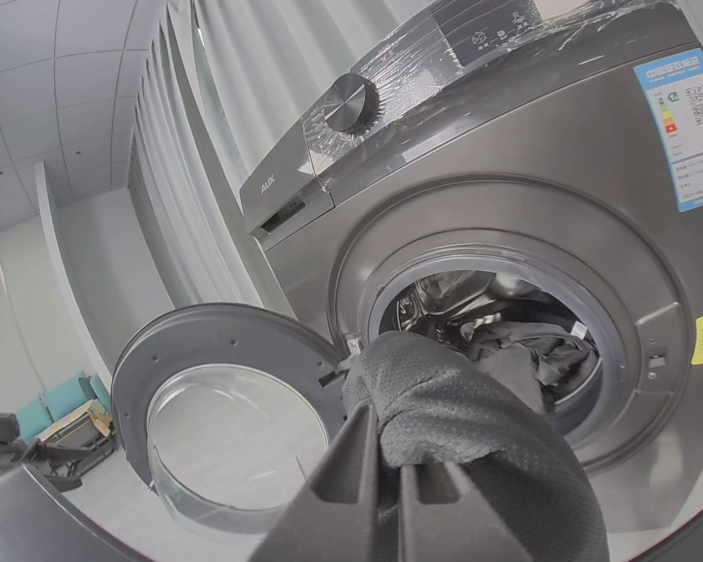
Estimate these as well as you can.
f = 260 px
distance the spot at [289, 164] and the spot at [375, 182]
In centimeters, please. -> 13 cm
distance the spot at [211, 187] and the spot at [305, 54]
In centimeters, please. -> 82 cm
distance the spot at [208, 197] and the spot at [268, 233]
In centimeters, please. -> 119 cm
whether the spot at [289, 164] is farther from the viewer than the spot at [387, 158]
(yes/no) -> yes
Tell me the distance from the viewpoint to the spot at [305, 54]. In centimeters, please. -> 80 cm
